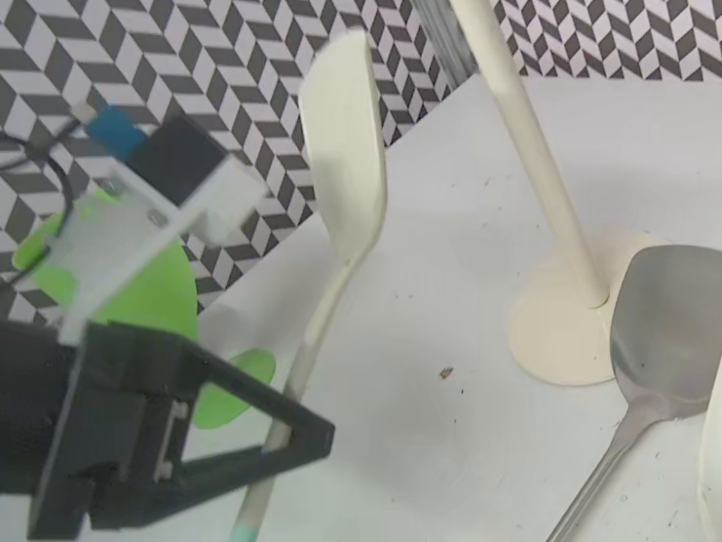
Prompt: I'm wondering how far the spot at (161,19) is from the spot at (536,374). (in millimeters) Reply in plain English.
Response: Around 508 millimeters, point to point.

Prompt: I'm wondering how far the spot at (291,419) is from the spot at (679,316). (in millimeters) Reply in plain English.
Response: Around 233 millimeters, point to point.

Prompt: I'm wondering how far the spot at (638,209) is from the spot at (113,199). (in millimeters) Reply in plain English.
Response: Around 354 millimeters, point to point.

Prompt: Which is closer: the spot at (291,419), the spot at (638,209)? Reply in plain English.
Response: That would be the spot at (291,419).

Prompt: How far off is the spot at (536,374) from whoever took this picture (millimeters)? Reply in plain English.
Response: About 408 millimeters.

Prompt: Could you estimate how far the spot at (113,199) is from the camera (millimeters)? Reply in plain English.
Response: Around 298 millimeters.

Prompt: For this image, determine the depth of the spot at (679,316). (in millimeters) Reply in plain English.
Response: It's 369 millimeters away.

